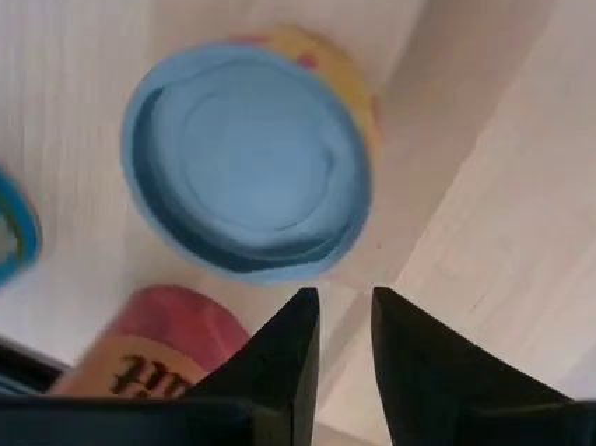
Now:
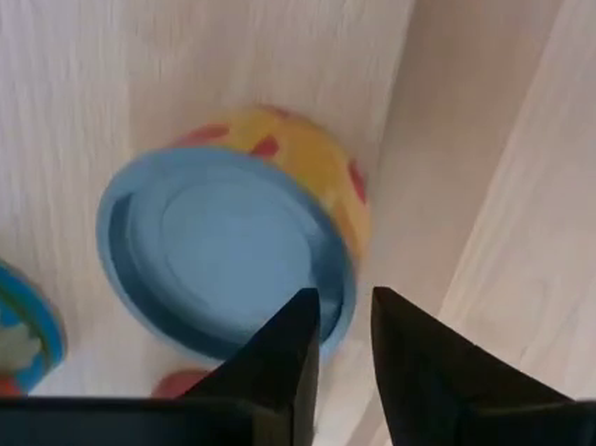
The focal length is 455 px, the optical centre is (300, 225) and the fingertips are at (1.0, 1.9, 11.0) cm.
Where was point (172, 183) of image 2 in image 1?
[207, 84]
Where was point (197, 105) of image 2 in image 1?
[222, 18]
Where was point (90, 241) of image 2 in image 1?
[85, 138]
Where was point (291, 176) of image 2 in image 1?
[333, 91]
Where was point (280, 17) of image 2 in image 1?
out of view
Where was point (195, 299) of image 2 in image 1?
[203, 209]
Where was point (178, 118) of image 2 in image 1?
[201, 27]
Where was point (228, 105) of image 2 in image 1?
[254, 22]
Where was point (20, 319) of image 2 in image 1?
out of view
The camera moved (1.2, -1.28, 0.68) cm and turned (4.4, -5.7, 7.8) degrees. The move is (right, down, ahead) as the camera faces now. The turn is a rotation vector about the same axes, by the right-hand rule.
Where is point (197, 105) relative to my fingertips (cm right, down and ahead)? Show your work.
In image 1: (222, 18)
Lens distortion: small
With the camera's turn undone = (222, 18) rotated by (-4.4, 5.7, -7.8) degrees = (246, 70)
Shift in x = 246 - 197 = 49 px
Pixels from centre = 246 - 300 = -54 px
Depth = (focal length × move right - pixels from centre × move ahead) / shift = (455 × 1.2 - (-54) × 0.68) / 49 = (546 - (-36.72)) / 49 = 582.72 / 49 = 11.9 cm
Right of the camera = (x - centre x) × depth / focal length = (197 - 300) × 11.9 / 455 = -2.7 cm
Down from the camera = (y - centre y) × depth / focal length = (105 - 225) × 11.9 / 455 = -3.1 cm
Offset = (right, down, depth) - fingertips = (-2.7, -3.1, 11.9) - (1.0, 1.9, 11.0) = (-3.7, -5.0, 0.9) cm
If I closed now, would that point be between the fingertips? no
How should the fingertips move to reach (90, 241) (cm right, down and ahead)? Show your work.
In image 1: (85, 138)
Lens distortion: small
With the camera's turn undone = (85, 138) rotated by (-4.4, 5.7, -7.8) degrees = (133, 202)
Shift in x = 133 - 90 = 43 px
Pixels from centre = 133 - 300 = -167 px
Depth = (focal length × move right - pixels from centre × move ahead) / shift = (455 × 1.2 - (-167) × 0.68) / 43 = (546 - (-113.56)) / 43 = 659.56 / 43 = 15.3 cm
Right of the camera = (x - centre x) × depth / focal length = (90 - 300) × 15.3 / 455 = -7.1 cm
Down from the camera = (y - centre y) × depth / focal length = (241 - 225) × 15.3 / 455 = 0.5 cm
Offset = (right, down, depth) - fingertips = (-7.1, 0.5, 15.3) - (1.0, 1.9, 11.0) = (-8.1, -1.4, 4.3) cm
If I closed now, would that point be between the fingertips? no
